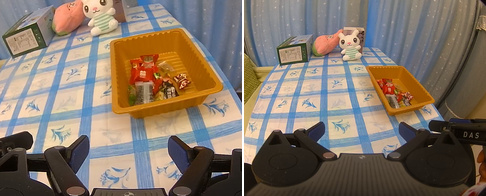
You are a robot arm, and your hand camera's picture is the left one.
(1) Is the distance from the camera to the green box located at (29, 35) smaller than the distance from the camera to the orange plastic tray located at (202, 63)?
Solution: no
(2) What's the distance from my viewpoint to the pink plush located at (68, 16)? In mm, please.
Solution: 711 mm or so.
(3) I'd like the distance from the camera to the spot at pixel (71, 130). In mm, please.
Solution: The spot at pixel (71, 130) sits about 403 mm away.
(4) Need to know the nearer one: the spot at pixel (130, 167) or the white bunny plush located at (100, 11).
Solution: The spot at pixel (130, 167) is closer.
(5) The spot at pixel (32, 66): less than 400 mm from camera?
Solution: no
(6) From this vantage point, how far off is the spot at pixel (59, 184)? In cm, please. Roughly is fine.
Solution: Depth: 6 cm.
